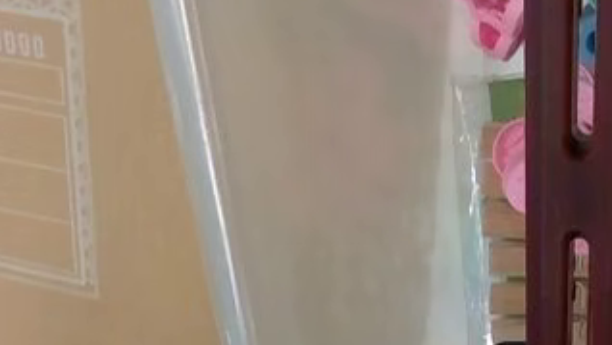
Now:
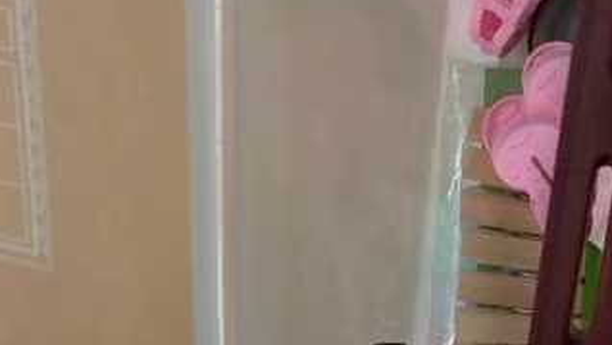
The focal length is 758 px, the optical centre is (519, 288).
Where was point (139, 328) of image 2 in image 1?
out of view
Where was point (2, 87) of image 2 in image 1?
[54, 136]
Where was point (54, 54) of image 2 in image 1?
[100, 107]
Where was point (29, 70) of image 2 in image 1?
[78, 121]
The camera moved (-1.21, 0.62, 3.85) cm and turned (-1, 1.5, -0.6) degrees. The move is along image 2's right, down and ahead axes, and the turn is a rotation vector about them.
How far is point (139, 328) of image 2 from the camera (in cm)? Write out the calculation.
Same point in image 1: out of view, so can't triangulate
Depth by eye ≈ 43.1 cm
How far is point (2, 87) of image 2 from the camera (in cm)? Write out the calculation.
Same point in image 1: (54, 136)
Lens distortion: too large to triangulate
Depth by eye ≈ 40.0 cm
